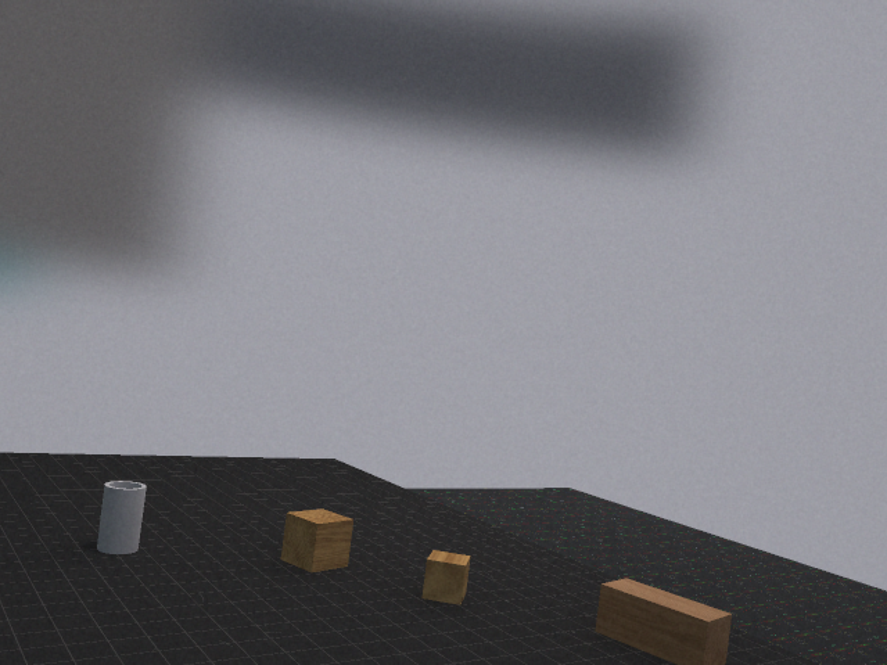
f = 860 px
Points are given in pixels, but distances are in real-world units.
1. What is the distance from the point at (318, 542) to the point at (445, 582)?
Approximately 12.8cm.
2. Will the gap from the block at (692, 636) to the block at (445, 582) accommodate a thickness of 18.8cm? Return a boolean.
False
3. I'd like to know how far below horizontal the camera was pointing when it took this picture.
Approximately 0 deg.
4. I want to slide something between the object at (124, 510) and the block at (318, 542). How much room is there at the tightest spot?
Approximately 13.0cm.
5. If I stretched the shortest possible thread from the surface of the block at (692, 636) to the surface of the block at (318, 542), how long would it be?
Approximately 24.5cm.
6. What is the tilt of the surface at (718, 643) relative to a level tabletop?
Approximately 90 deg.
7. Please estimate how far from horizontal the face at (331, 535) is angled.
Approximately 90 deg.
